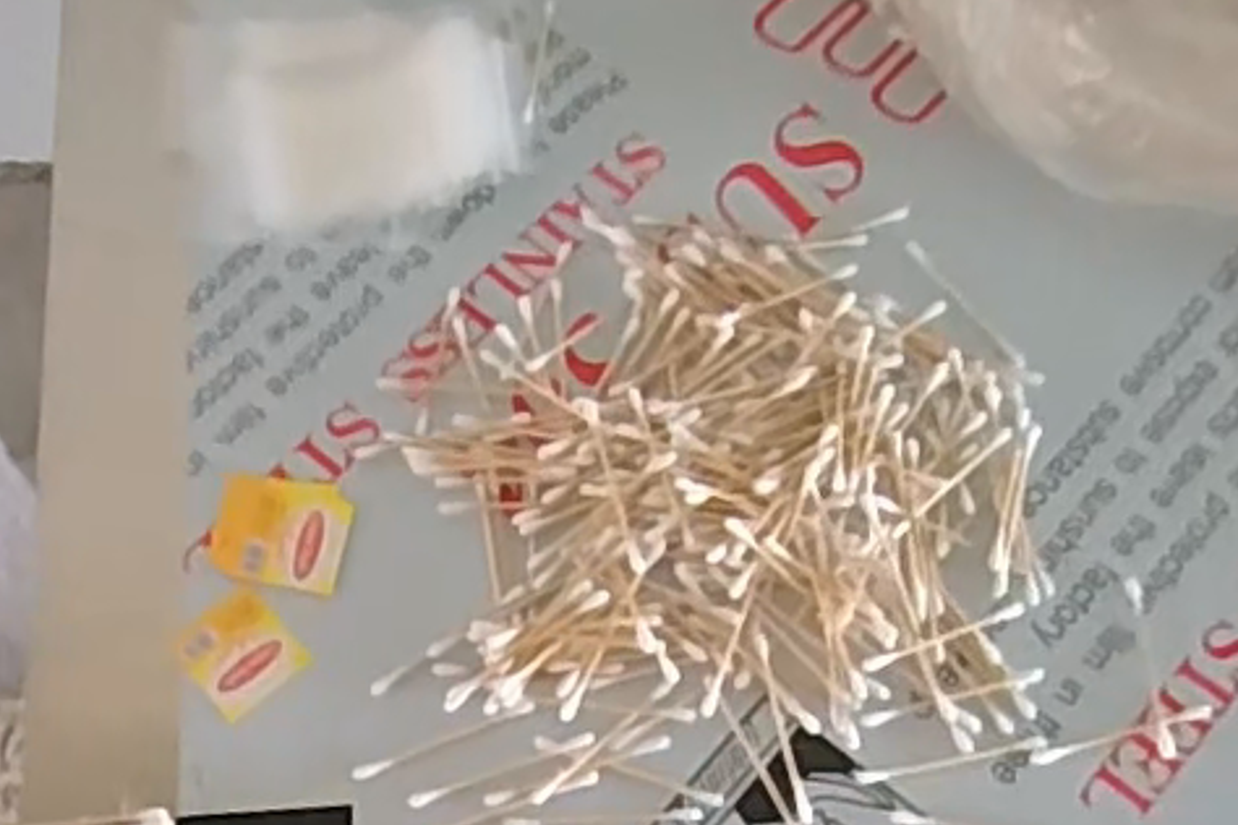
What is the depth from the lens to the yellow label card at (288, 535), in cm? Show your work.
Edges: (211, 522), (348, 543)
Physical size across the view ~ 5.5 cm
Size in the image = sqrt((348 - 211)**2 + (543 - 522)**2) = 139 px
Focal length ~ 1470 px
Distance = focal length * physical size / size in the image = 1470 * 5.5 / 139 = 58.2 cm
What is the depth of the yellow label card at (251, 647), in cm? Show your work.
Edges: (193, 687), (280, 615)
Physical size across the view ~ 4.3 cm
Size in the image = sqrt((280 - 193)**2 + (687 - 615)**2) = 113 px
Distance = focal length * physical size / size in the image = 1470 * 4.3 / 113 = 55.9 cm
